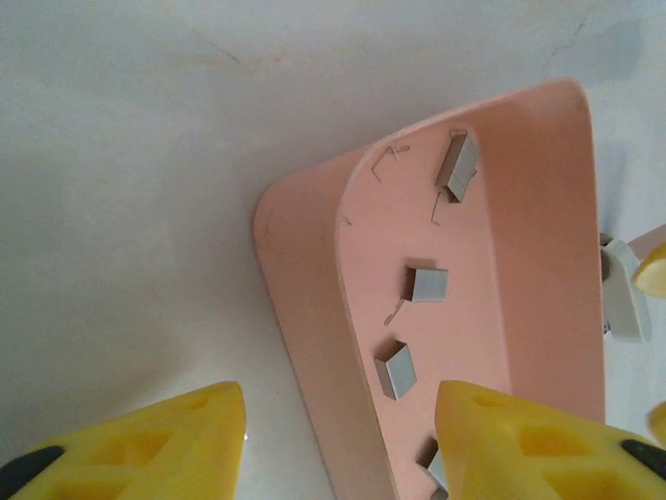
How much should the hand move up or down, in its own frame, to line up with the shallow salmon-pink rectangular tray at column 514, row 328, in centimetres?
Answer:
Move the gripper 5.0 centimetres down.
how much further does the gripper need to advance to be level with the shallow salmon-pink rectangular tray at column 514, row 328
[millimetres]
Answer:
95 millimetres.
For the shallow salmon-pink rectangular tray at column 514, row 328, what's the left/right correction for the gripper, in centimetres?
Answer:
About 8.7 centimetres to the right, I think.
